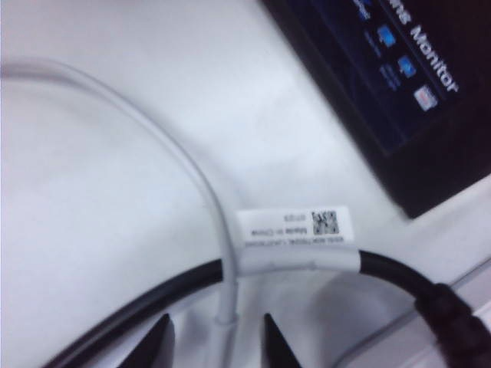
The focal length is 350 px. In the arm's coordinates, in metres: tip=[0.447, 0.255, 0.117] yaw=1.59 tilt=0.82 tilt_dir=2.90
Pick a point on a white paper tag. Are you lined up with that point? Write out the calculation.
White paper tag: pixel (295, 227)
Spot straight below the gripper: (210, 312)
Error right in the image: about 0.022 m
Error up in the image: about 0.026 m
Image right, in the arm's axes = (cos(yaw), sin(yaw)) = (cos(1.59), sin(1.59)) = (-0.019, 1.000)
Image up, in the arm's axes = (-sin(yaw), cos(yaw)) = (-1.000, -0.019)
Move = error right * image right + error up * image up = 0.022 * (-0.019, 1.000) + 0.026 * (-1.000, -0.019) = (-0.026, 0.022) m
New position = tip + move = (0.447, 0.255) + (-0.026, 0.022) = (0.421, 0.277) m
Length of the move = sqrt((-0.026)^2 + 0.022^2) = 0.034 m
Lined up (within 0.02 m)? 0.034 >= 0.02, so no
